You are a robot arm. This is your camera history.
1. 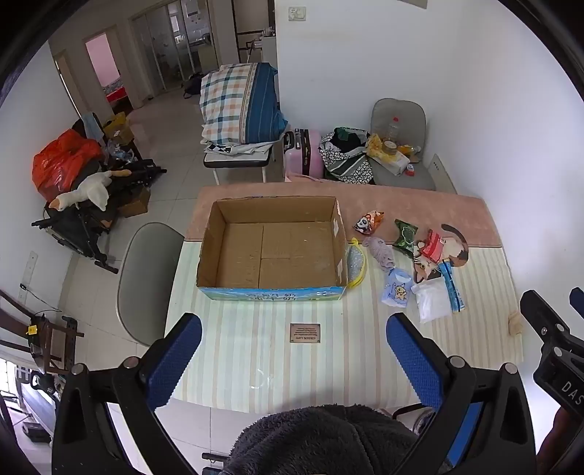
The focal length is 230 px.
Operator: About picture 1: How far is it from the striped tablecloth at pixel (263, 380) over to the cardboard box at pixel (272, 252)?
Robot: Approximately 13.4 inches.
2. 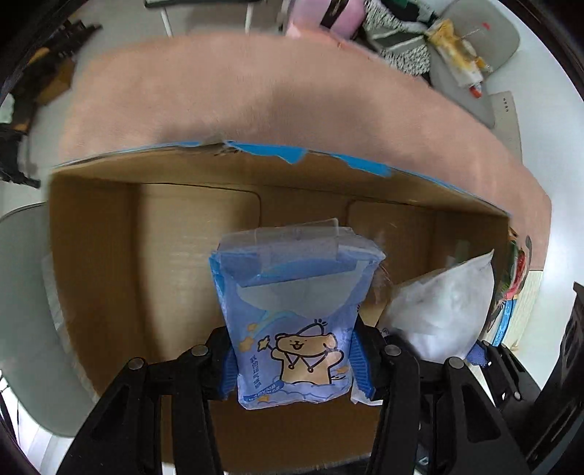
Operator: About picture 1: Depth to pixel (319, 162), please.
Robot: Approximately 48.0 inches.
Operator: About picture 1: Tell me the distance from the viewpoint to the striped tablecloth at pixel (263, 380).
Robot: Approximately 18.2 inches.
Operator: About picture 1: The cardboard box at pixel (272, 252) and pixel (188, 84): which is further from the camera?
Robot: Pixel (188, 84).
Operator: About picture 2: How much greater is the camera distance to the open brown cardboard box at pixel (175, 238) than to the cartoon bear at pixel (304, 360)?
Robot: Approximately 3.3 inches.
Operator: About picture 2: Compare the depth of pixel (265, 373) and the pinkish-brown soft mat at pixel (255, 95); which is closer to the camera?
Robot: Pixel (265, 373).
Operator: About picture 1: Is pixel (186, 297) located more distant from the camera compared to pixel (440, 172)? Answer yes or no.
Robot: No.
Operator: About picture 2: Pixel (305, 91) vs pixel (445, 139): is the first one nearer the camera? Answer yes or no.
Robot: Yes.
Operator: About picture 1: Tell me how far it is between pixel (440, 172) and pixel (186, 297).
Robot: Approximately 55.7 inches.
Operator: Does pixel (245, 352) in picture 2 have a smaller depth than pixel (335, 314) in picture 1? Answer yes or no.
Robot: Yes.
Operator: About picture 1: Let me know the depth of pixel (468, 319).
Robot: Approximately 19.8 inches.
